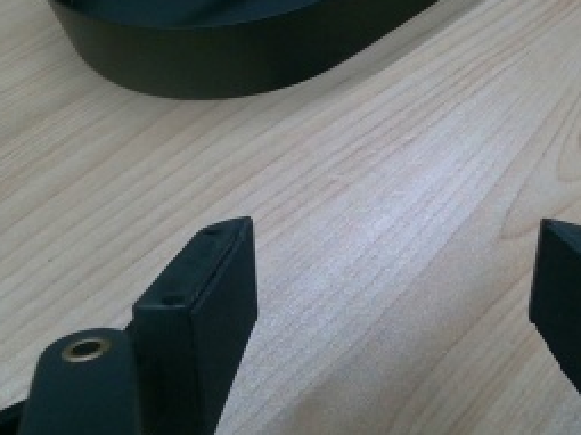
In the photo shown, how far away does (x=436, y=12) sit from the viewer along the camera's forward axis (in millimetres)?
208

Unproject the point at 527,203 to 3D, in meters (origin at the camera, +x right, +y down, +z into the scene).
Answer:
(0.074, -0.004, 0.147)

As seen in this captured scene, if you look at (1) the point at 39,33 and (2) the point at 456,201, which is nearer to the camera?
(2) the point at 456,201

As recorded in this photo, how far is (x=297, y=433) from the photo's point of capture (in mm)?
119

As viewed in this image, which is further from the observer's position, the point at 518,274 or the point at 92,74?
the point at 92,74

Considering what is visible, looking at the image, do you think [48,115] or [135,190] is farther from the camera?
[48,115]

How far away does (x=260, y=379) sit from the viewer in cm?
12.8

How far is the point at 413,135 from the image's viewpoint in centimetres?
16.9

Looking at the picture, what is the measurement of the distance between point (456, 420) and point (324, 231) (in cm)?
6.5

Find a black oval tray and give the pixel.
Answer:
(242,21)

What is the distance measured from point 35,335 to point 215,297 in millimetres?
92

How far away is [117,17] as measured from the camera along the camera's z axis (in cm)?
22.7

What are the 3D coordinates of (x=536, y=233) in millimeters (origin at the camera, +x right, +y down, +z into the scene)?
(74, 5, 140)

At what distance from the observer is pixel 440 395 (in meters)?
0.119

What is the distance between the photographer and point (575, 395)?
11.3 cm

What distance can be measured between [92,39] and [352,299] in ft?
0.451

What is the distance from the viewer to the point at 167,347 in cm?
7.1

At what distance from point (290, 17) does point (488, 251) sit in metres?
0.104
